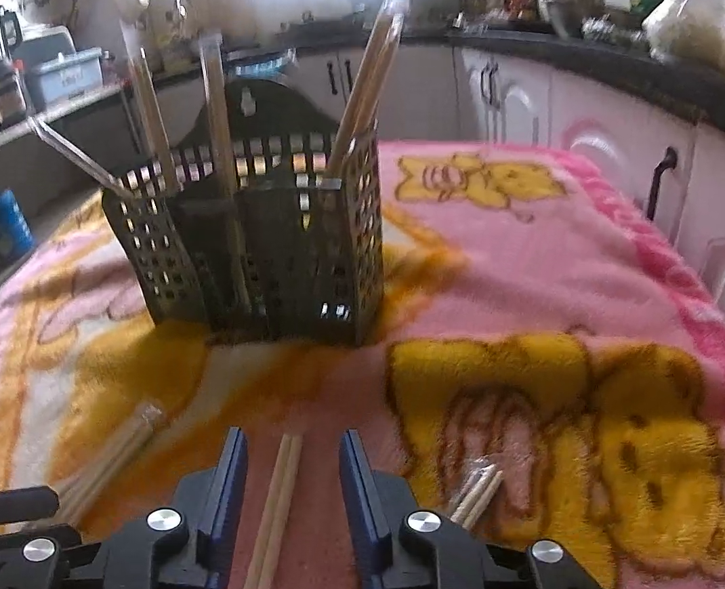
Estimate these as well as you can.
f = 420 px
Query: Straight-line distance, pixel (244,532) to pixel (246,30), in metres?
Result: 2.092
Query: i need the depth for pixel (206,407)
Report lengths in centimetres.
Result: 22.2
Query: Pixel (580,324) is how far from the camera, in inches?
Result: 9.9
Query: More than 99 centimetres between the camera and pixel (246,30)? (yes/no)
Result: Yes.
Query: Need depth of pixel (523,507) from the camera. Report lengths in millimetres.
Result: 161
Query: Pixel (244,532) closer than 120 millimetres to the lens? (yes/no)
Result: No.
